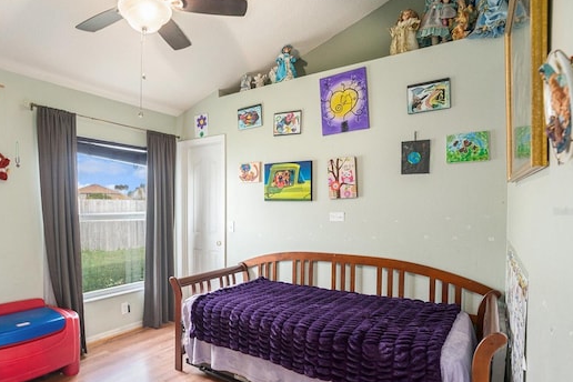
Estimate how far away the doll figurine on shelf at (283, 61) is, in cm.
316.8
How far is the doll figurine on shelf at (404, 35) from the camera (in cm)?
259.2
